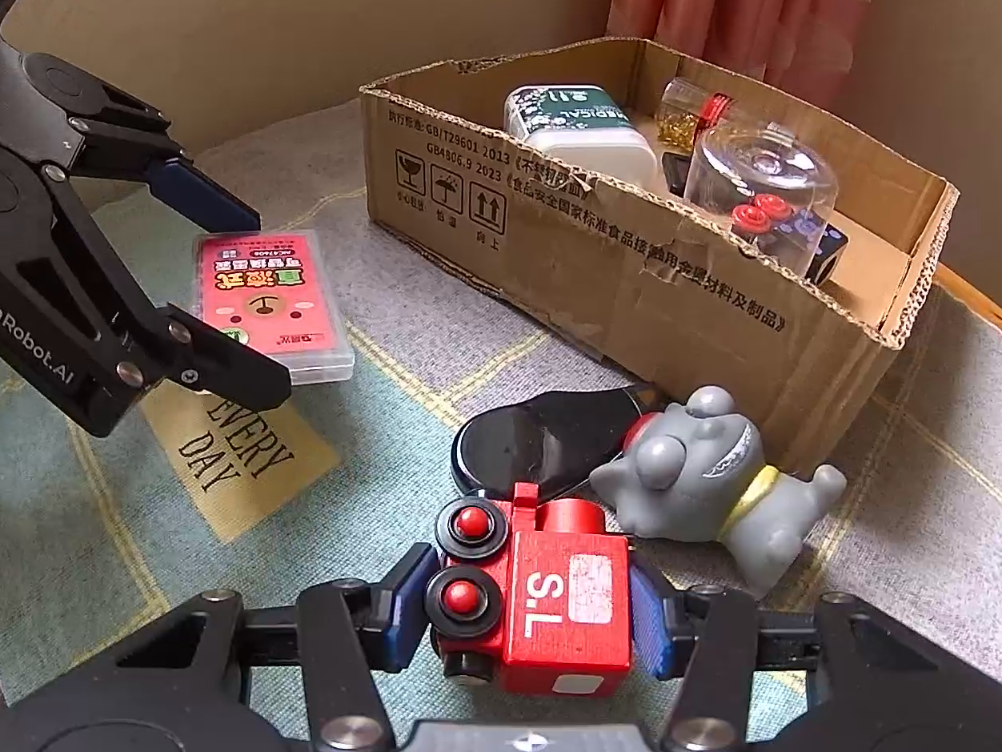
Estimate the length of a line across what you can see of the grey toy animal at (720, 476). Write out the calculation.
Real size ≈ 4.4 cm
Edge pixels: (676, 540), (755, 427)
Size in pixels = sqrt((755 - 676)^2 + (540 - 427)^2) = 138 px
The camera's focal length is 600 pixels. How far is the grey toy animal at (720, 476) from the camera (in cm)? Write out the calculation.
Distance from the camera = focal length * real size / size in pixels = 600 * 4.4 / 138 = 19.1 cm
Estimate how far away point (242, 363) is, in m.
0.155
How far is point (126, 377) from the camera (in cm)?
10.7
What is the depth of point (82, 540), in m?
0.170
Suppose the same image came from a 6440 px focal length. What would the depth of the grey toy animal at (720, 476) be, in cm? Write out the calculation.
Distance from the camera = focal length * real size / size in pixels = 6440 * 4.4 / 138 = 205.3 cm
